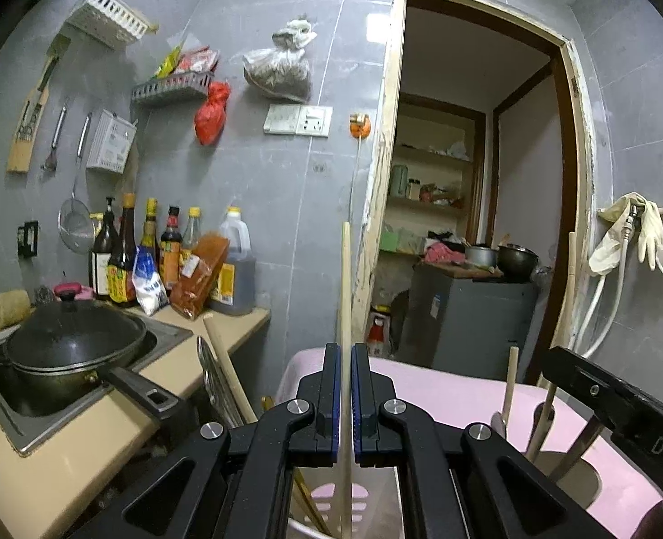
Q1. Tell me if the spot at pixel (195, 257) is beyond 900 millimetres from the camera. Write 1 for yes and 0 for no.
A1. 0

Q2. For this image, determine the depth of the spot at pixel (242, 322). Roughly is fine. Tell me briefly.
A2. Approximately 598 millimetres.

Q3. Distance of the spot at pixel (174, 359) from the lens? Roughly is fine. Tell me briefly.
A3. 376 millimetres, roughly.

Q4. If I'm looking through this camera, how far away is the spot at pixel (374, 316)? Roughly is fine. Tell me briefly.
A4. Maybe 1745 millimetres.

Q5. I wonder if the spot at pixel (493, 433) is further away from the camera than the spot at pixel (469, 387). Write 1 for yes and 0 for no.
A5. 0

